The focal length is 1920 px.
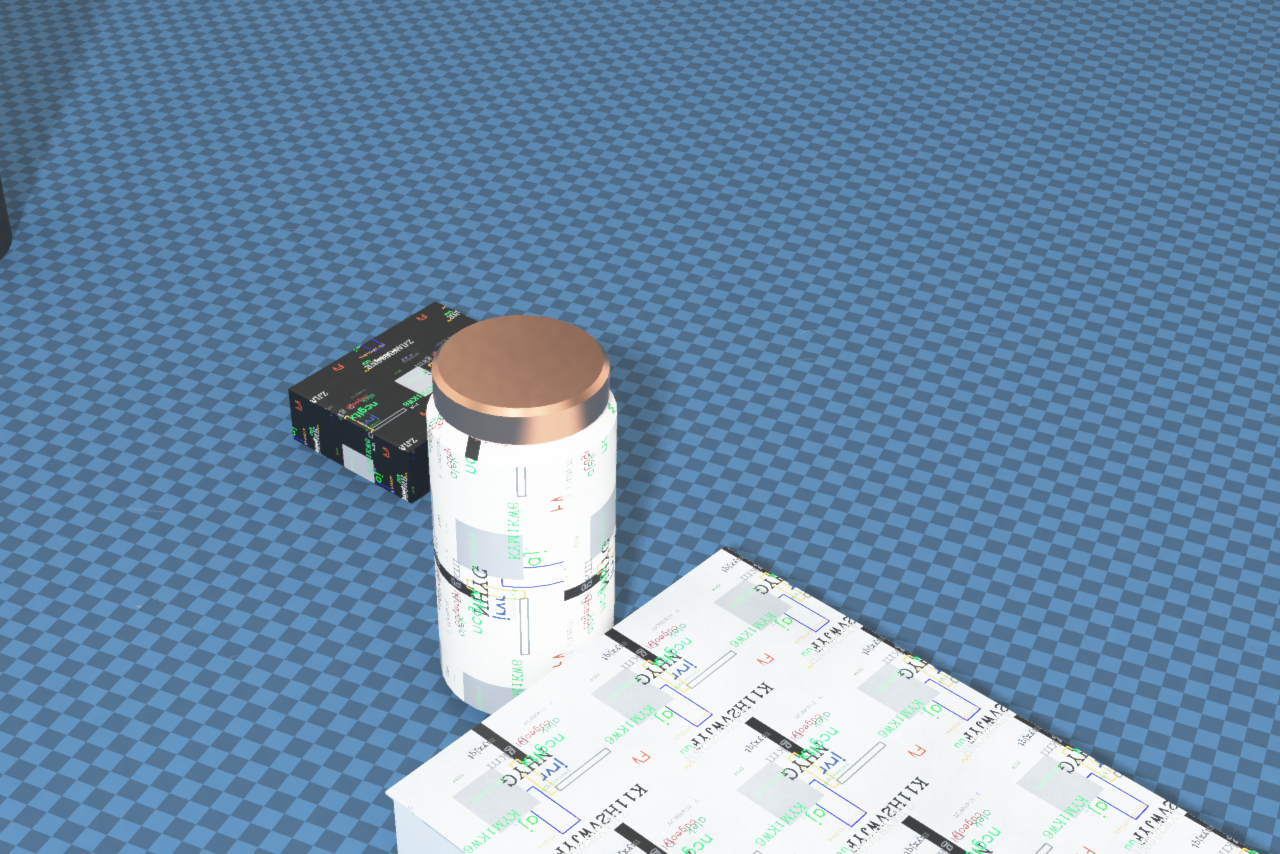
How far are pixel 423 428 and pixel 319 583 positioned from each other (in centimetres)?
8.0

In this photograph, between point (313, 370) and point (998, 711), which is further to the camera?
point (313, 370)

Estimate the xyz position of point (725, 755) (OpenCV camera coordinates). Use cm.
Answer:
(2.8, 10.8, 63.3)

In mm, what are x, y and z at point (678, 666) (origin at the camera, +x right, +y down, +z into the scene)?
(13, 83, 667)

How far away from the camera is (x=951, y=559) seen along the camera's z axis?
0.770m

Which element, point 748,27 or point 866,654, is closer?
point 866,654

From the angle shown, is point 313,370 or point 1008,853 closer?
point 1008,853

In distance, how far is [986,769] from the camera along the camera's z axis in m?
0.630

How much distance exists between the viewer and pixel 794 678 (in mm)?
663

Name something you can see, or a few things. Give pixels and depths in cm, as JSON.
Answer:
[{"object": "jar", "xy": [520, 502], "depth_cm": 62.6}]

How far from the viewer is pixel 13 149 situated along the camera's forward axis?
103.3 cm

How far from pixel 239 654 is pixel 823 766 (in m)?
0.229

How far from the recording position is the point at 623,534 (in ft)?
2.554

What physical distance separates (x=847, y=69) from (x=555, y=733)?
23.70 inches

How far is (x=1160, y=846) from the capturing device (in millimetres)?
605

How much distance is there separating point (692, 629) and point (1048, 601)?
15.6cm

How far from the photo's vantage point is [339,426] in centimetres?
79.8

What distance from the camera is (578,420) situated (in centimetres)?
61.9
